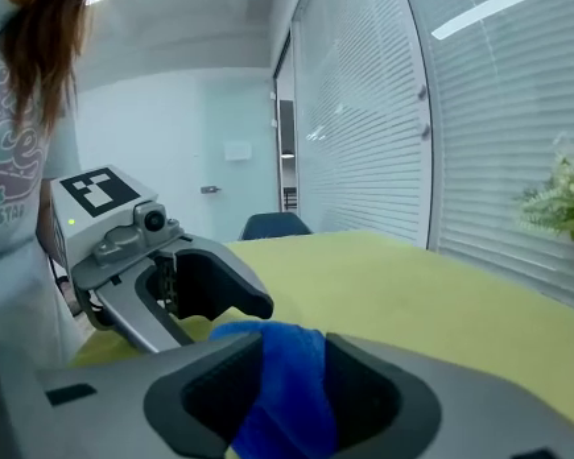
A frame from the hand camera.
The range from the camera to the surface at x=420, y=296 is 22.9cm.
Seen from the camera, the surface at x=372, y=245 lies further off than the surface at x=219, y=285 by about 29.8cm.
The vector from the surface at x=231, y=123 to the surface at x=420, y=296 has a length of 235.8cm.
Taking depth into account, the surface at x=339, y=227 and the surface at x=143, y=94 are 255.2cm apart.
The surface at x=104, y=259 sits 11.2cm from the camera.
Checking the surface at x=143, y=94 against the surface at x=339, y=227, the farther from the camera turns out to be the surface at x=143, y=94.
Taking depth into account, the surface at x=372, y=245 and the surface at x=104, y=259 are 48.5cm apart.
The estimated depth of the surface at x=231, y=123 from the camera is 204.7cm.
